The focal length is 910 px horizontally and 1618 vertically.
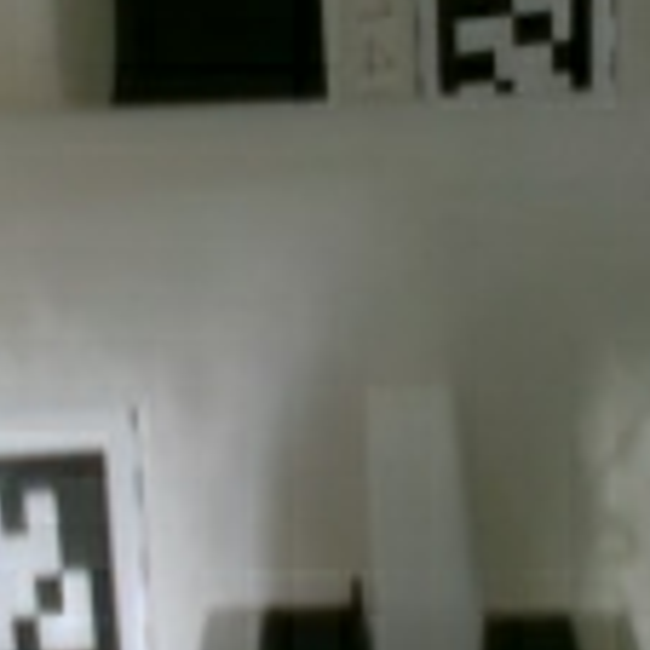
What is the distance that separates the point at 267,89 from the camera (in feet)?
0.440

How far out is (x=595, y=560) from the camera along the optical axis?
8.0cm

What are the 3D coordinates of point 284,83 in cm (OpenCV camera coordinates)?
(-0.6, -2.0, 13.3)

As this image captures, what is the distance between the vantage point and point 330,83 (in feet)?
0.394

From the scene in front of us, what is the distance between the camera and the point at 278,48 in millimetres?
132

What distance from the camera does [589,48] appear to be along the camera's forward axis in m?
0.117

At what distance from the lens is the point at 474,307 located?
0.075 metres

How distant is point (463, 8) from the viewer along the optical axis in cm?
11.7

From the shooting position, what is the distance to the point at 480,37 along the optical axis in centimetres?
11.7

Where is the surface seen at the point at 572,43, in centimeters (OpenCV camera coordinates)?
(3.2, -2.1, 11.7)

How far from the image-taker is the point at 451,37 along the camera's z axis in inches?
4.63
